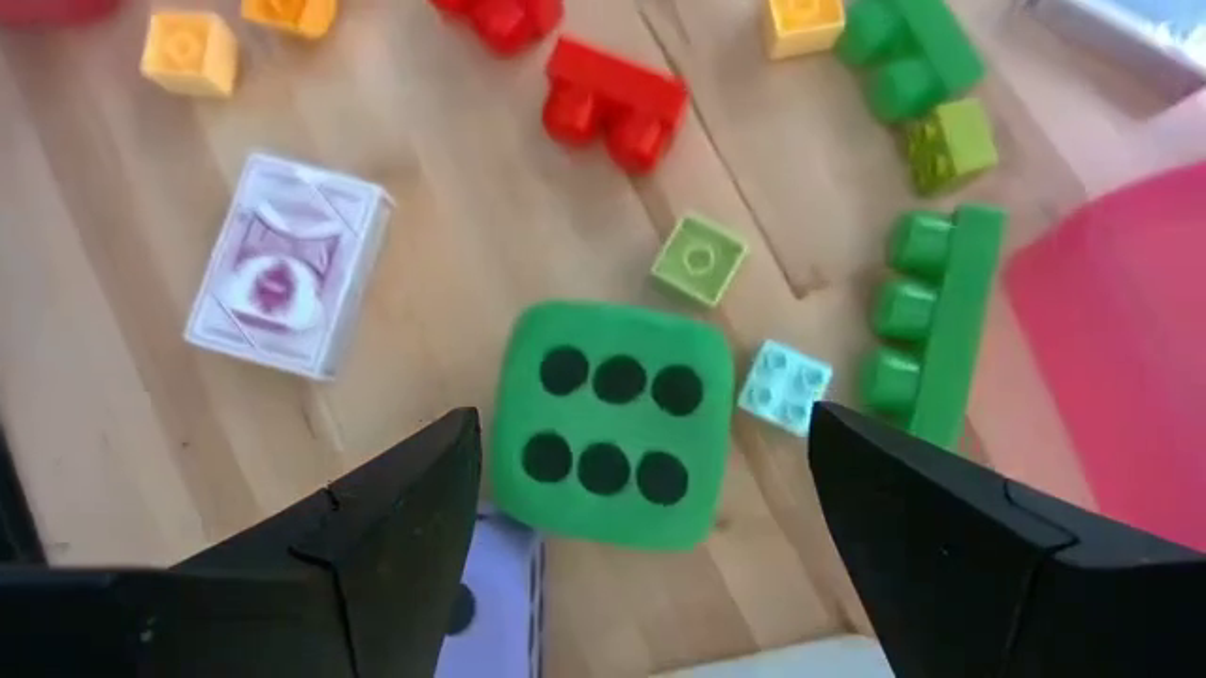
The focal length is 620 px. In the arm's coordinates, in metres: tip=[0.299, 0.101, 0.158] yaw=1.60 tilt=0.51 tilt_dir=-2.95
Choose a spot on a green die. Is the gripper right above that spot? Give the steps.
Green die: pixel (613, 424)
Where the gripper would land: (659, 430)
Gap right in the picture ~ -0.015 m
Gap up in the picture ~ 0.002 m
Picture right, in the arm's axes = (cos(yaw), sin(yaw)) = (cos(1.60), sin(1.60)) = (-0.029, 1.000)
Picture up, in the arm's axes = (-sin(yaw), cos(yaw)) = (-1.000, -0.029)
Move = gap right * picture right + gap up * picture up = -0.015 * (-0.029, 1.000) + 0.002 * (-1.000, -0.029) = (-0.002, -0.015) m
New position = tip + move = (0.299, 0.101) + (-0.002, -0.015) = (0.297, 0.086) m
Distance to move = sqrt((-0.002)**2 + (-0.015)**2) = 0.015 m
Lined up (within 0.02 m)? 0.015 < 0.02, so yes
